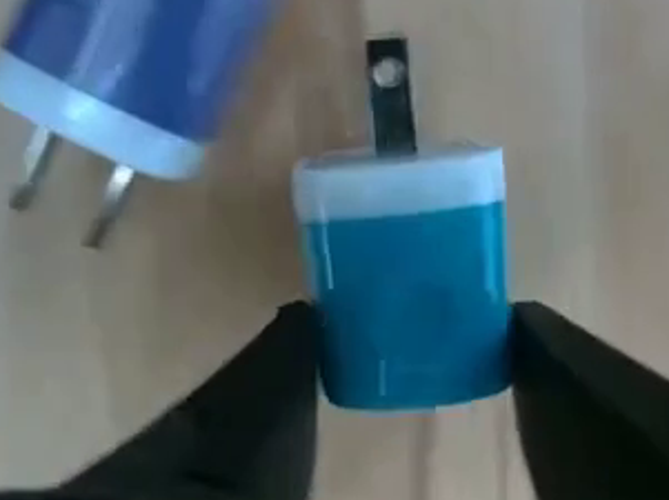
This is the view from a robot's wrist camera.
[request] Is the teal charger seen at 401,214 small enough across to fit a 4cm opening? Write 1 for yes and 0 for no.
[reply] 1
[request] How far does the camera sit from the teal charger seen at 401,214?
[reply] approx. 98mm
